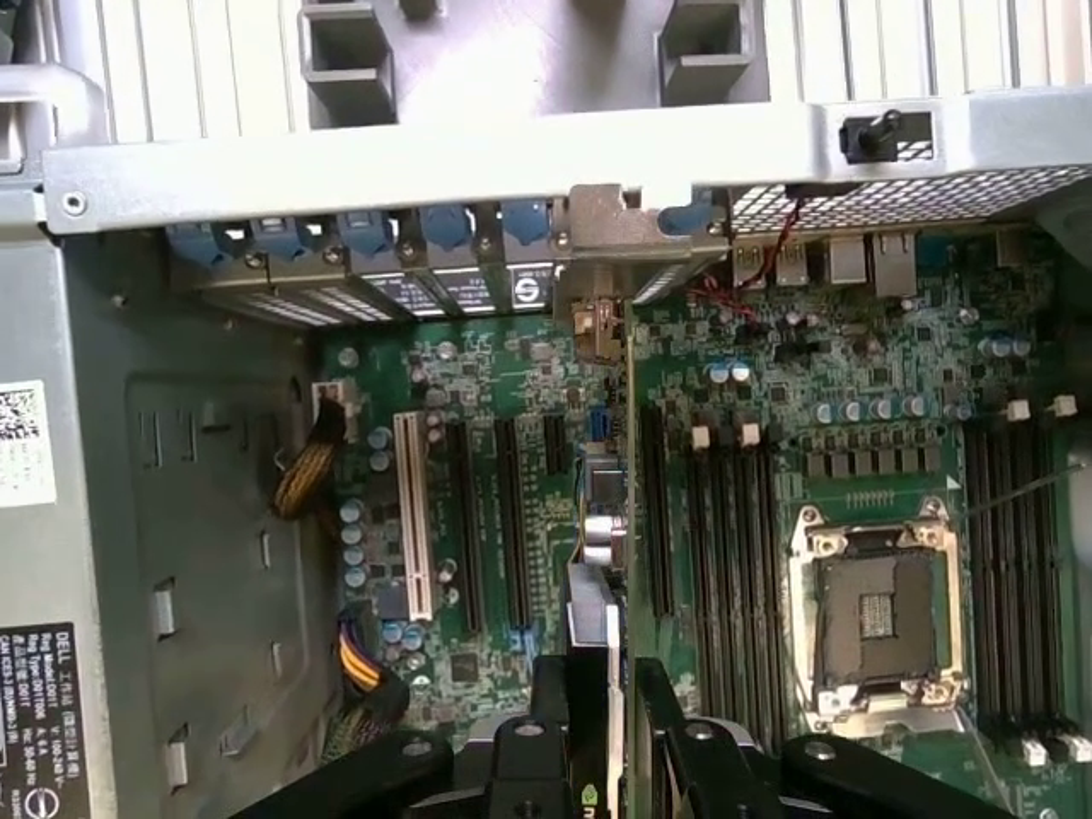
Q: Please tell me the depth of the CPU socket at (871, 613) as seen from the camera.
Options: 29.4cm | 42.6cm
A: 29.4cm
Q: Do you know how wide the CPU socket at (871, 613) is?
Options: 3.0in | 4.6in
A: 3.0in
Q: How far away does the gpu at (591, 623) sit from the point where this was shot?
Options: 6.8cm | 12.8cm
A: 12.8cm
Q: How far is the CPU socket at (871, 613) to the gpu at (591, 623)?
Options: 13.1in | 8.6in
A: 8.6in
